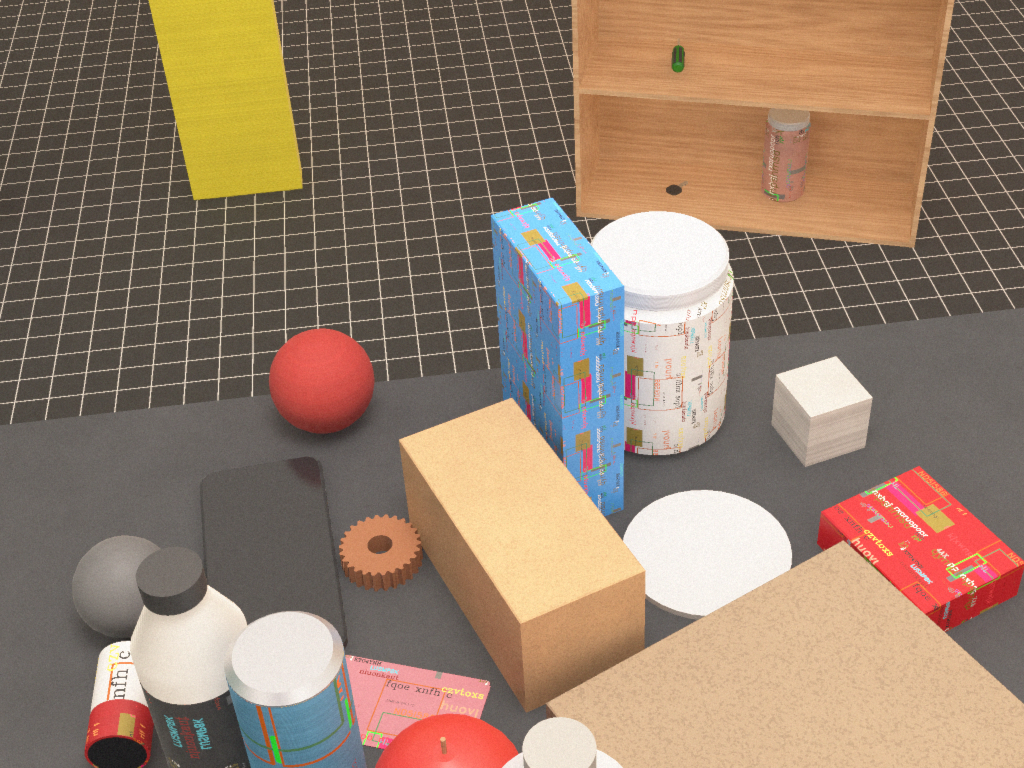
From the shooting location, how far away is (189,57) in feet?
7.91

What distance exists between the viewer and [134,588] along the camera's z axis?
31.83 inches

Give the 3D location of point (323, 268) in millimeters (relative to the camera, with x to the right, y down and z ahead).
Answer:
(-307, -188, 2426)

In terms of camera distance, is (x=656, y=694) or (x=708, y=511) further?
(x=708, y=511)

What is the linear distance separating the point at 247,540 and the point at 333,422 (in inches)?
3.75

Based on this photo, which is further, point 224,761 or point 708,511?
point 708,511

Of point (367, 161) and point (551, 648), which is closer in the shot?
point (551, 648)

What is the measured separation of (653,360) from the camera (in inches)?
34.40

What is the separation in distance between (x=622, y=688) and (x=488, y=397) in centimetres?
27.6

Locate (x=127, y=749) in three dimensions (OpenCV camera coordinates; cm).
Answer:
(-19.6, 18.7, 76.2)

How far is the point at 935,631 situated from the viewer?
2.546 feet

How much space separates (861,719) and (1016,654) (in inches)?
4.81

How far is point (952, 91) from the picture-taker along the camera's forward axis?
9.000 ft

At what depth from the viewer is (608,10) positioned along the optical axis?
2430 mm

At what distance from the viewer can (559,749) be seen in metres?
0.60

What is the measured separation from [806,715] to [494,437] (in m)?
0.23

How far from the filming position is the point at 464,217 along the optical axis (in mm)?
2515
